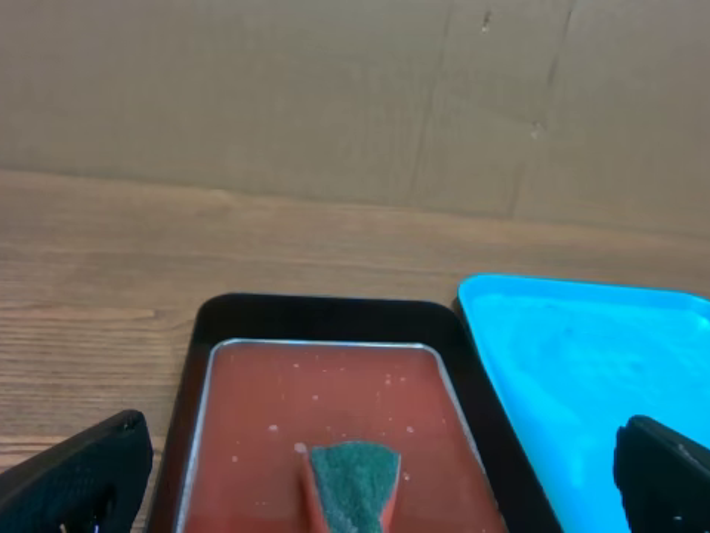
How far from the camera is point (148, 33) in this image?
1.681ft

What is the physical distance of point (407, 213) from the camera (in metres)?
0.614

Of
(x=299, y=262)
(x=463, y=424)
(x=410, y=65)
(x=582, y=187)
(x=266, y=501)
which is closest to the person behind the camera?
(x=266, y=501)

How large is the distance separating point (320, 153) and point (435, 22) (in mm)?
196

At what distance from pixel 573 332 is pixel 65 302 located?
0.423m

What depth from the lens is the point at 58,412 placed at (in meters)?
0.292

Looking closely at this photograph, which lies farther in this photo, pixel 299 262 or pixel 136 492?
pixel 299 262

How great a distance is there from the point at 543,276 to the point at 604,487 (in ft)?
0.895

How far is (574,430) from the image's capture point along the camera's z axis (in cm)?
32.4

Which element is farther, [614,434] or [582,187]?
[582,187]

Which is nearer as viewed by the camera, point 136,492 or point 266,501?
point 136,492

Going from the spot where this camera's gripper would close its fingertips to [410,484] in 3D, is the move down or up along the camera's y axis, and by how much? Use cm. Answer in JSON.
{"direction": "down", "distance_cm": 9.1}

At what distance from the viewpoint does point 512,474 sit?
10.74 inches

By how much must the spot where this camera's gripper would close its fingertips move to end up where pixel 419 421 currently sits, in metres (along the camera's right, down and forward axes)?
(0.038, 0.067, 0.218)

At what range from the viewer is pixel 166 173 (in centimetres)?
58.6

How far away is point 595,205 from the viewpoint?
0.653 meters

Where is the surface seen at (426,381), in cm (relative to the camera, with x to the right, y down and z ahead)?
(5.3, 8.3, 34.6)

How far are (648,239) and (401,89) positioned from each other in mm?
409

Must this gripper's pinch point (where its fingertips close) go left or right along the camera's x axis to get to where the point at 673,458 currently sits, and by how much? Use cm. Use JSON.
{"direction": "right", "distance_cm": 4.7}

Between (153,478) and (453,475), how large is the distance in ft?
0.547

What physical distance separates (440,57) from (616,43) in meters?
0.216

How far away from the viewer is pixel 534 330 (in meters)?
0.420

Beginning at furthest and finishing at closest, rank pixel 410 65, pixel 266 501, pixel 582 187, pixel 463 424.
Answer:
pixel 582 187
pixel 410 65
pixel 463 424
pixel 266 501

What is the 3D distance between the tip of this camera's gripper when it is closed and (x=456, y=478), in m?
0.211

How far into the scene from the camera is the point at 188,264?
1.474 feet

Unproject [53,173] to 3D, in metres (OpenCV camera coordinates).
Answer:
(-0.347, -0.107, 0.574)

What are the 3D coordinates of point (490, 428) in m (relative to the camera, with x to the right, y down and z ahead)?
(0.087, 0.104, 0.303)
